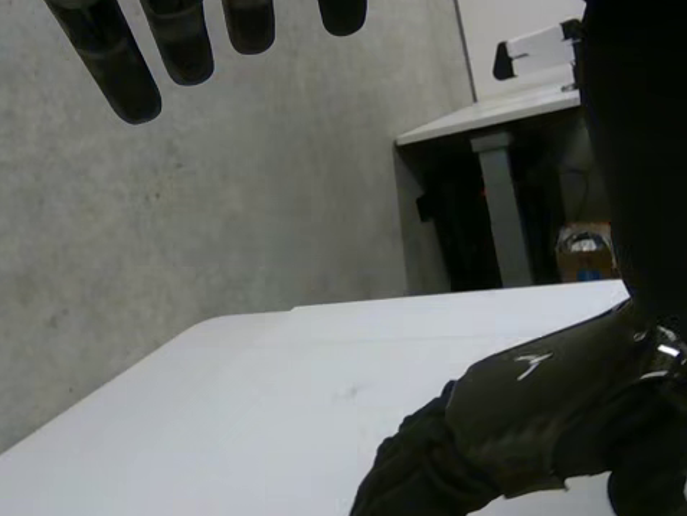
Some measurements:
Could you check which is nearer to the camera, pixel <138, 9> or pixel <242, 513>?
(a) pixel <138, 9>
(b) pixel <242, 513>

b

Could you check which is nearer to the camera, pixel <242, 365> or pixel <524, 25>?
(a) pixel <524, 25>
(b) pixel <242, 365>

b

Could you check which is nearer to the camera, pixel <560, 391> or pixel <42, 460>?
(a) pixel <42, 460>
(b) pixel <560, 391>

b

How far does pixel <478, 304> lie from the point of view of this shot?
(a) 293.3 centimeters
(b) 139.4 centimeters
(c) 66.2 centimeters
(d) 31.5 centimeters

c

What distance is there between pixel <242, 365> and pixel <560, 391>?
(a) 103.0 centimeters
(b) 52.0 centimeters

b

